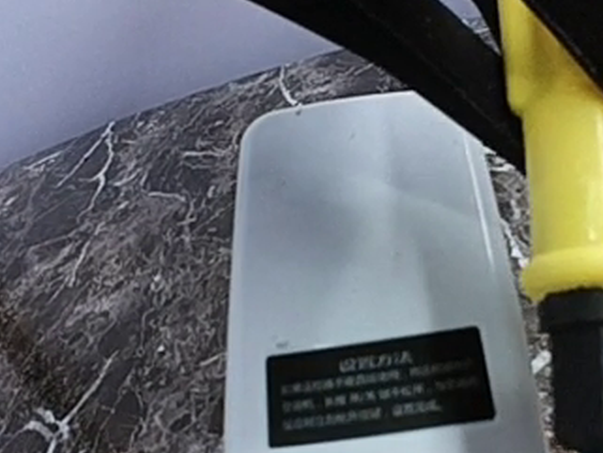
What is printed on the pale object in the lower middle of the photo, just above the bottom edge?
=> A black label with Chinese text
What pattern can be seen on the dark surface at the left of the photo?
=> It has a marble-like pattern of irregular pale veins.
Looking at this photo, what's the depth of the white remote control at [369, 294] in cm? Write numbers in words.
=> eleven centimetres
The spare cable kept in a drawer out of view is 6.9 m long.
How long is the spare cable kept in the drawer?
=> The spare cable is 6.9 m long.
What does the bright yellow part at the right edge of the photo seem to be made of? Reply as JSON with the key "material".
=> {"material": "plastic"}
